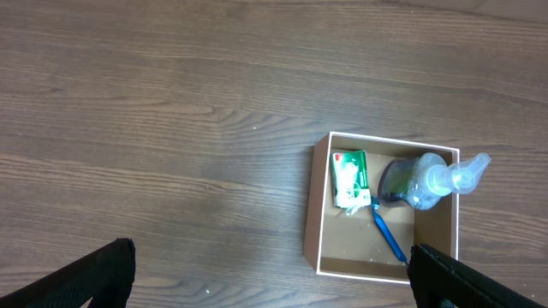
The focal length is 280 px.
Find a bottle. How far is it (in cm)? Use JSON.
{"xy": [419, 180], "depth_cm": 36.3}
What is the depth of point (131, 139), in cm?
45.7
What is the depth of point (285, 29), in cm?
50.5
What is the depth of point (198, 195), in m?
0.450
